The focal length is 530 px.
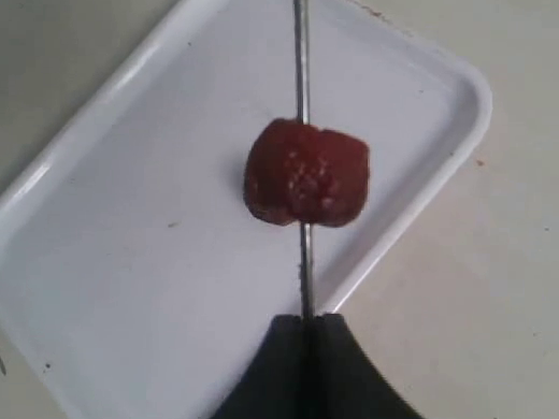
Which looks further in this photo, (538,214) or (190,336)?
(190,336)

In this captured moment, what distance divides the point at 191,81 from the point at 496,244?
0.626 feet

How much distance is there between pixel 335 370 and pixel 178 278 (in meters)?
0.199

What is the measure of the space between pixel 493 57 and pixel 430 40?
3.3 centimetres

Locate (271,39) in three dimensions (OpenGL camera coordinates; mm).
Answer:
(-5, 98, -307)

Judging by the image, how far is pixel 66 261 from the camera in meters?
0.301

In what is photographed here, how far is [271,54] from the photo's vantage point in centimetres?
30.4

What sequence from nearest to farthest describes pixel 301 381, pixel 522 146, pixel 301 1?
1. pixel 301 381
2. pixel 522 146
3. pixel 301 1

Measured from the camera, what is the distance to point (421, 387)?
9.14 inches

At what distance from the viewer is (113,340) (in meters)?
0.279

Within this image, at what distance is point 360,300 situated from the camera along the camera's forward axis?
0.822ft

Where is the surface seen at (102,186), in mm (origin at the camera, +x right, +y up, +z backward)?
(-101, 13, -309)

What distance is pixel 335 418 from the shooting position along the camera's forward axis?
2.99 inches

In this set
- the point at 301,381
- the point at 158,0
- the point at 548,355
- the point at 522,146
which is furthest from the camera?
the point at 158,0

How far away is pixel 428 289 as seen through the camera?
24.3 cm

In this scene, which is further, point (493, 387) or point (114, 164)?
point (114, 164)

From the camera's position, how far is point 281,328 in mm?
107

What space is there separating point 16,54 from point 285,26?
7.39 inches

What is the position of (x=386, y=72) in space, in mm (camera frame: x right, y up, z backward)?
(57, 73, -280)

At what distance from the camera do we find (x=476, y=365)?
0.748ft

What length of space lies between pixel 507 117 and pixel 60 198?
0.249 meters

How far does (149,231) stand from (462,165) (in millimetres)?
167

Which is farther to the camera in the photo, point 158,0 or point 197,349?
point 158,0
